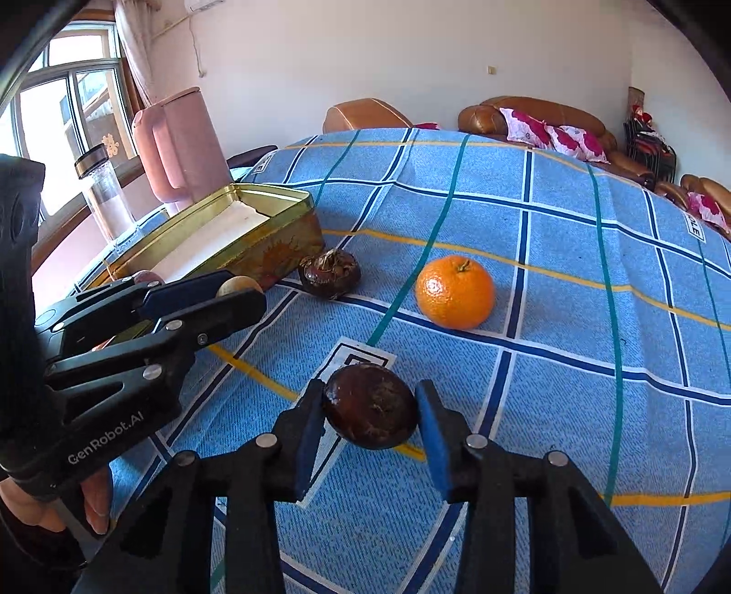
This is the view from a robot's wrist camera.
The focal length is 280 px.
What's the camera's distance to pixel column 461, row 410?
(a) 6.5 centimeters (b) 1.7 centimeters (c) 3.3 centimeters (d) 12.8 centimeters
d

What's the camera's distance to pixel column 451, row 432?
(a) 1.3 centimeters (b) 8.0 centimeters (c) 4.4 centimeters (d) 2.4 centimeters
b

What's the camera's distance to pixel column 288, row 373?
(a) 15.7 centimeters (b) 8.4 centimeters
a

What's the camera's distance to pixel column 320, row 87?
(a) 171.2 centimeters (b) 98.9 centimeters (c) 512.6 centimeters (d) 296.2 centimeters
a

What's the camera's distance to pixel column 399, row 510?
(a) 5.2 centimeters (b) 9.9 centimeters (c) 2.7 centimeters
b

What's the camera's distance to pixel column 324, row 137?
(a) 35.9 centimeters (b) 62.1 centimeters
a

